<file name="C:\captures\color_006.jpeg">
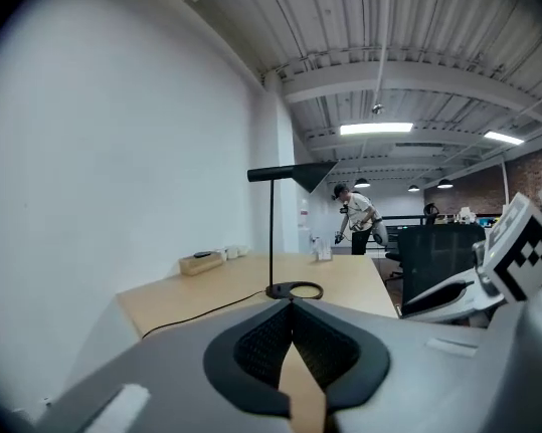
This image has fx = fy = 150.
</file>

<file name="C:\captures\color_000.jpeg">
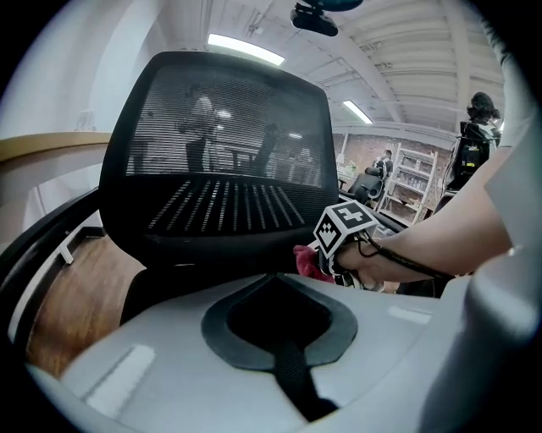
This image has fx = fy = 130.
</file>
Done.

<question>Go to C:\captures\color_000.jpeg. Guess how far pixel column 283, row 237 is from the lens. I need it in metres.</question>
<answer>0.31 m</answer>
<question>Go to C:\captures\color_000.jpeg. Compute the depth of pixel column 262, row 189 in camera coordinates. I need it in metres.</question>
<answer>0.25 m</answer>
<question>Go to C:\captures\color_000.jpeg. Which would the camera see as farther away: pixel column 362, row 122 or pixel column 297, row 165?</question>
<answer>pixel column 362, row 122</answer>
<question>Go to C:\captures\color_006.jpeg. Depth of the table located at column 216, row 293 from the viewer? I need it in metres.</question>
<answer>0.54 m</answer>
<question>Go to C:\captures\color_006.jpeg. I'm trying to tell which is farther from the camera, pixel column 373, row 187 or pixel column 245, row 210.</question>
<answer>pixel column 373, row 187</answer>
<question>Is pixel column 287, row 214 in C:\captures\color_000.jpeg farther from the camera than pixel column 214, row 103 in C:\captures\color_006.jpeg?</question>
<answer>no</answer>
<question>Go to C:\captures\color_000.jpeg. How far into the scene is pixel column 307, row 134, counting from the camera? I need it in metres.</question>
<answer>0.27 m</answer>
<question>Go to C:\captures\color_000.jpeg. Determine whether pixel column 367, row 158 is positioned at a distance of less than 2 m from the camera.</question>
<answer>no</answer>
